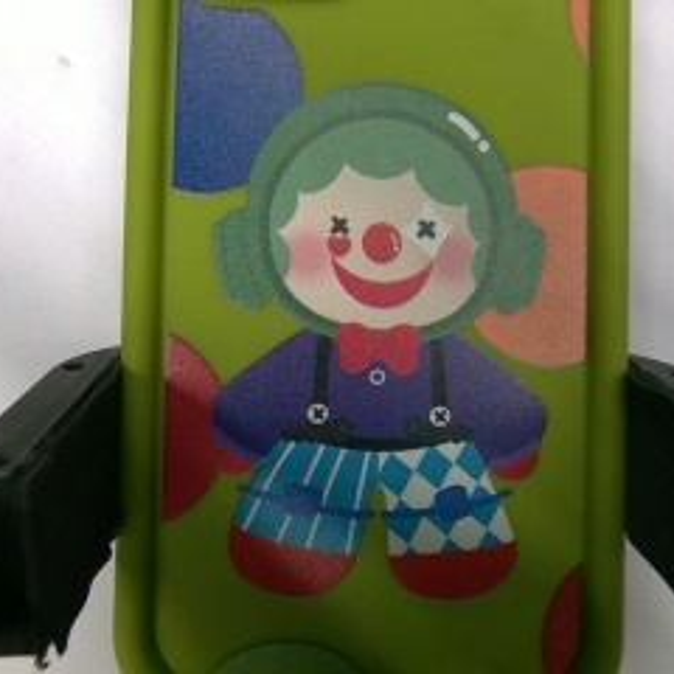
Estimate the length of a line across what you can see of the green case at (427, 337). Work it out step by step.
Real span ≈ 6.5 cm
Edges: (124, 334), (624, 339)
Apparent span = √((624 − 124)² + (339 − 334)²) = 500 px
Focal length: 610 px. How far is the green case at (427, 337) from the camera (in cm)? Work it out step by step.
Distance = focal length × real span / apparent span = 610 × 6.5 / 500 = 7.9 cm
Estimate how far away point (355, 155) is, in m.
0.081
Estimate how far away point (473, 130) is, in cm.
8.1
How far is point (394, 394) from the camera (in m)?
0.079
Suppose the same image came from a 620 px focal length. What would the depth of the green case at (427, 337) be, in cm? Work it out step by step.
Distance = focal length × real span / apparent span = 620 × 6.5 / 500 = 8.1 cm
